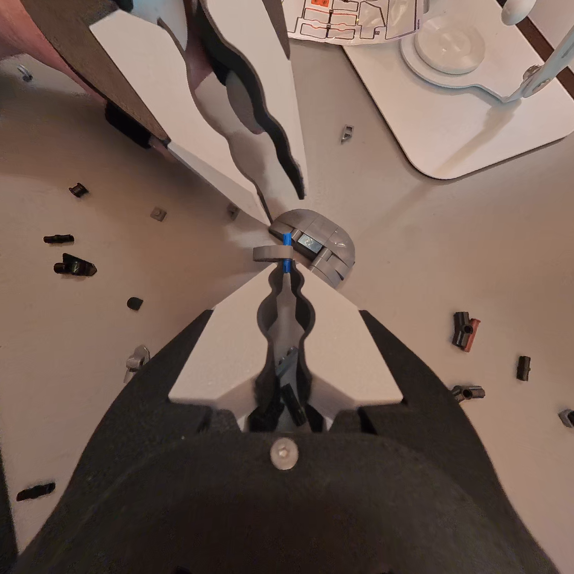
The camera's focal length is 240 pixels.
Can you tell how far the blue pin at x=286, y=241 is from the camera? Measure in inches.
5.7 inches
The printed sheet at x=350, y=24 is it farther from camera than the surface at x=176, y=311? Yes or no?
yes
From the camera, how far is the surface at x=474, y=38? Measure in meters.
0.212 meters
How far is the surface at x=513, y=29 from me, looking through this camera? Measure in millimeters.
228 millimeters
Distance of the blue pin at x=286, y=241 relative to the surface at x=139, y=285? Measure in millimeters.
106 millimeters
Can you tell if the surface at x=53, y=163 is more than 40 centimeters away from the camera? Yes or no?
no
